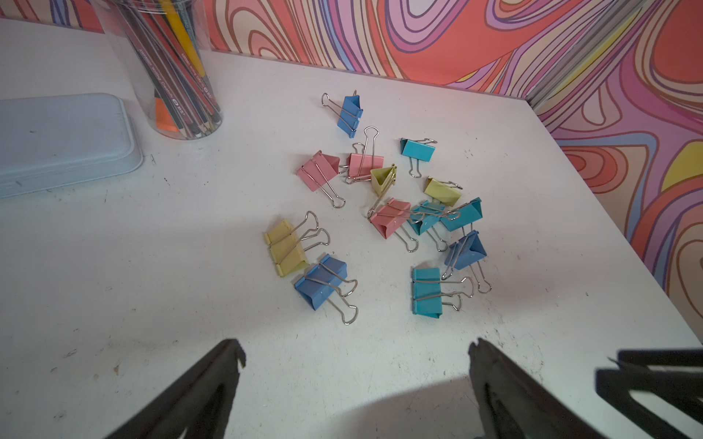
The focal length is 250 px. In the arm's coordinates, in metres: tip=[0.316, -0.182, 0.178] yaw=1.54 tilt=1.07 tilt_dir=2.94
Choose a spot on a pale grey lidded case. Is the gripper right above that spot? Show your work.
Pale grey lidded case: pixel (65, 141)
Spot straight below the gripper: (299, 371)
Offset right in the picture: about -0.246 m
Offset up in the picture: about 0.173 m
Picture right, in the arm's axes = (cos(yaw), sin(yaw)) = (cos(1.54), sin(1.54)) = (0.031, 1.000)
Picture up, in the arm's axes = (-sin(yaw), cos(yaw)) = (-1.000, 0.031)
Move = offset right * picture right + offset up * picture up = -0.246 * (0.031, 1.000) + 0.173 * (-1.000, 0.031) = (-0.181, -0.241) m
Goal = tip + move = (0.316, -0.182) + (-0.181, -0.241) = (0.135, -0.423) m
Length of the move = sqrt((-0.181)^2 + (-0.241)^2) = 0.301 m
Lined up (within 0.02 m)? 0.301 >= 0.02, so no
